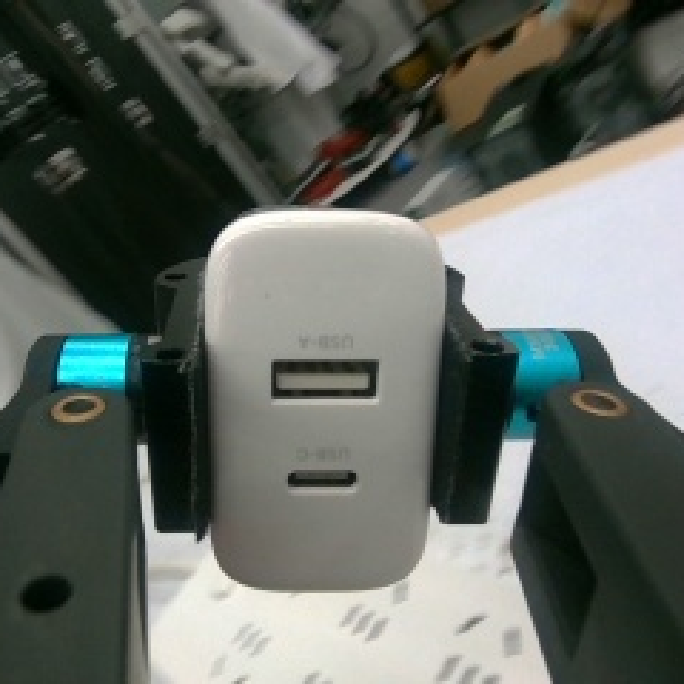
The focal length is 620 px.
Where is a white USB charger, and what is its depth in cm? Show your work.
Position in the image: (326, 391)
Endpoints: (324, 212), (324, 588)
Size in pixels = 588 - 212 = 376 px
Real size ≈ 5.6 cm
Distance = focal length * real size / size in pixels = 620 * 5.6 / 376 = 9.2 cm
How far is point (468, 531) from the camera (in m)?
0.239
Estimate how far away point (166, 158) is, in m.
2.046
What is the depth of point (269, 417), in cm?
9.2
